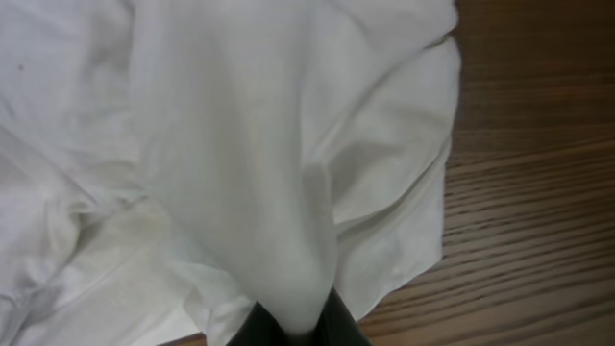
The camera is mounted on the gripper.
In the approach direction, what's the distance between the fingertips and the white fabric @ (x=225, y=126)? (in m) 0.075 m ahead.
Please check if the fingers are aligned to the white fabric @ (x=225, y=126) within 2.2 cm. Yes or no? No.
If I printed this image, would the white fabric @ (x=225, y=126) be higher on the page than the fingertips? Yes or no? Yes.
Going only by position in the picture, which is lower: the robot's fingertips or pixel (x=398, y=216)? In the picture, the robot's fingertips appear lower than pixel (x=398, y=216).
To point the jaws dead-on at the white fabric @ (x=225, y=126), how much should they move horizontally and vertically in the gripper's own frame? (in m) Move the gripper 0.039 m to the left and 0.029 m up.
